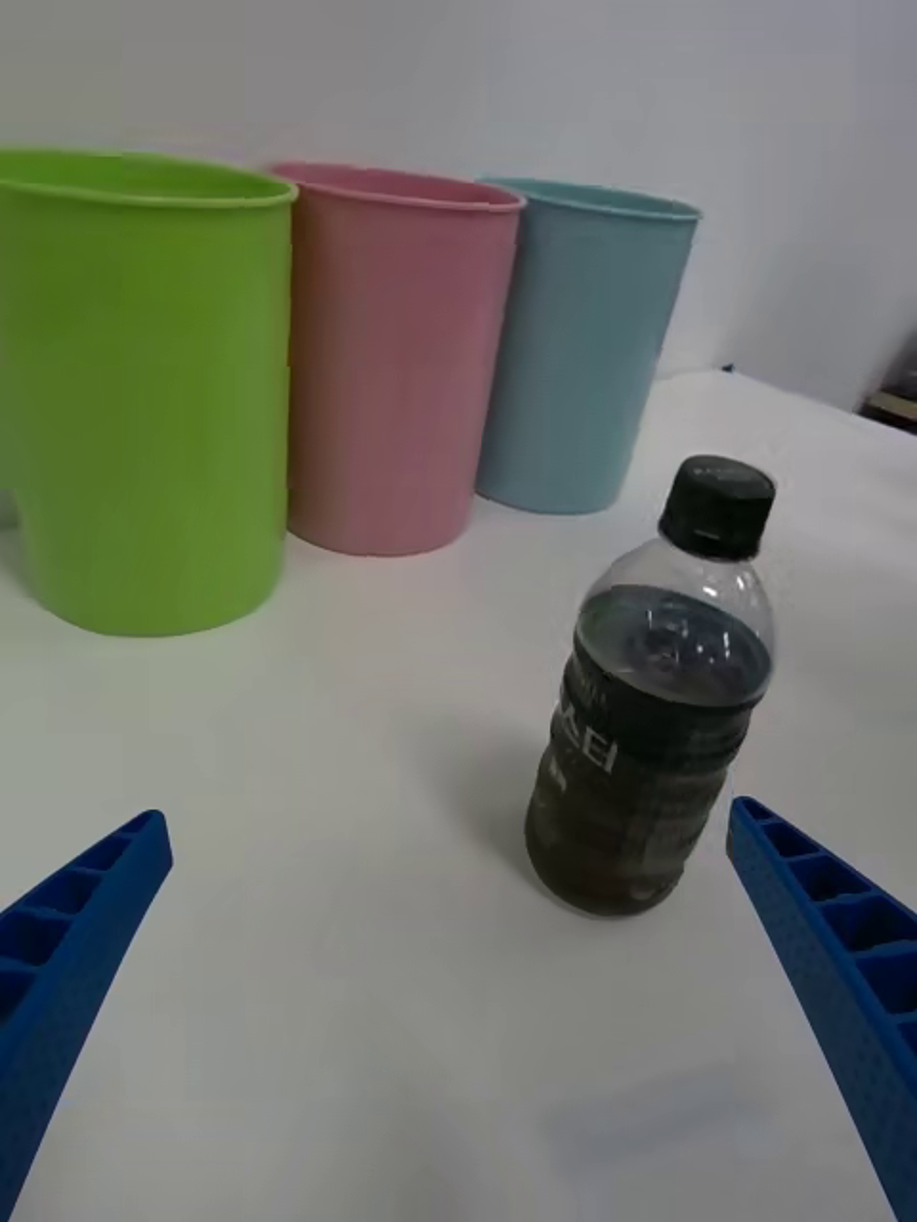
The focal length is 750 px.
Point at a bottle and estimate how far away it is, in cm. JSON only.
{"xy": [658, 745], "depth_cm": 24.9}
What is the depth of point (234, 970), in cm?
27.0
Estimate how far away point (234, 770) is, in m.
0.35
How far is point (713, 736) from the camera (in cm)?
24.7
